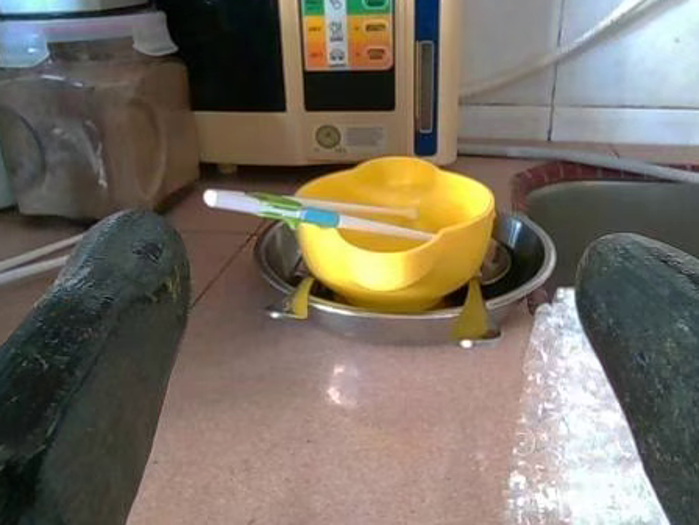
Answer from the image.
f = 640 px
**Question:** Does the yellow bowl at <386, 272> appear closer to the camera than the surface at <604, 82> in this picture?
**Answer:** yep

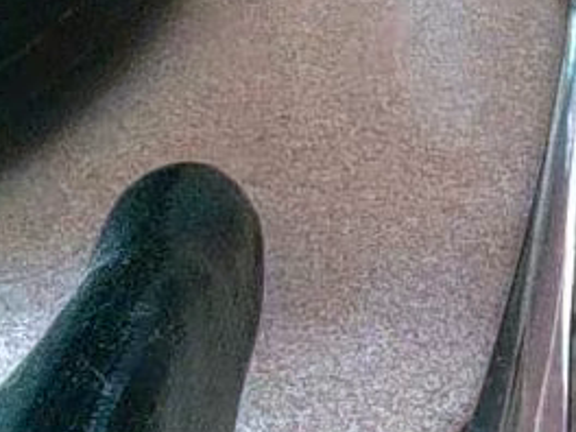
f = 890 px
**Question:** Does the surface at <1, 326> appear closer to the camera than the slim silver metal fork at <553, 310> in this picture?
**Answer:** nope

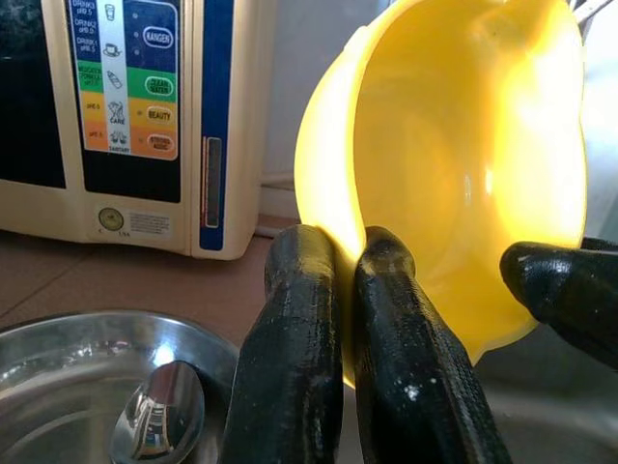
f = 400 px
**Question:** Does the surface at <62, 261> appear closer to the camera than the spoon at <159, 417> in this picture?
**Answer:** nope

